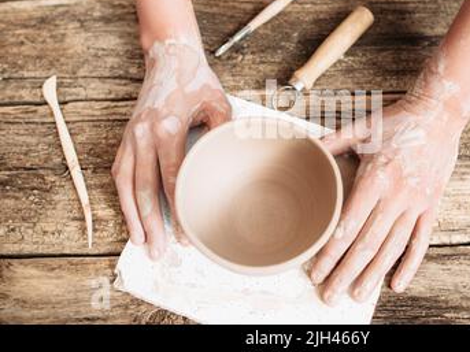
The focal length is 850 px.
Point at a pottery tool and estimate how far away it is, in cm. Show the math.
Location: (69, 152)
Endpoints: (48, 78), (91, 247)
Span in pixels = sqrt((91 - 48)^2 + (247 - 78)^2) = 174 px
Actual span ≈ 15.9 cm
Depth = focal length * actual span / span in pixels = 850 * 15.9 / 174 = 77.7 cm
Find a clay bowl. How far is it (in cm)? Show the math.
Location: (258, 196)
Endpoints: (176, 192), (341, 199)
Span in pixels = sqrt((341 - 176)^2 + (199 - 192)^2) = 165 px
Actual span ≈ 13.2 cm
Depth = focal length * actual span / span in pixels = 850 * 13.2 / 165 = 68.0 cm
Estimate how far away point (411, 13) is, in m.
0.85
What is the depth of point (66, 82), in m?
0.81
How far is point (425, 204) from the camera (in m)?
0.73
